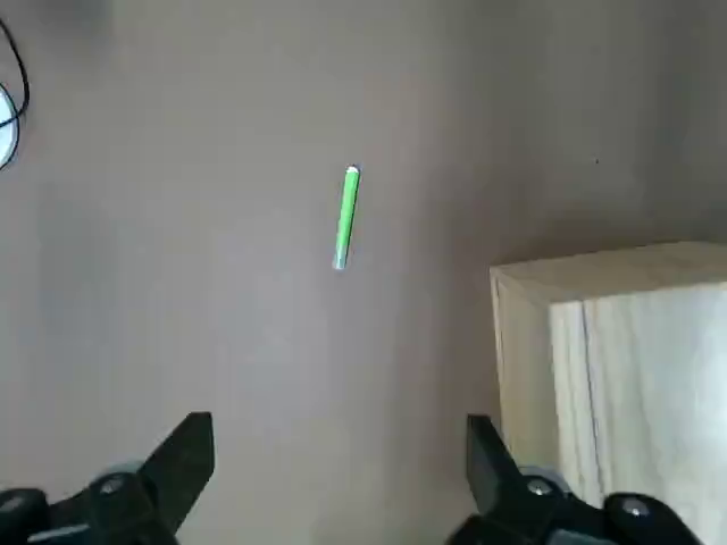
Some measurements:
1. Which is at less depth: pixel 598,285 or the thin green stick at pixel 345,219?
Pixel 598,285
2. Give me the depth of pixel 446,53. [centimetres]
53.6 centimetres
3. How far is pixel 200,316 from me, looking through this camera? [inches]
23.8 inches
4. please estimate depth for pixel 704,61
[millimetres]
529 millimetres
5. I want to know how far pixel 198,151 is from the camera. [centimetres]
56.5 centimetres
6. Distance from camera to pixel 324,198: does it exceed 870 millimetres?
No
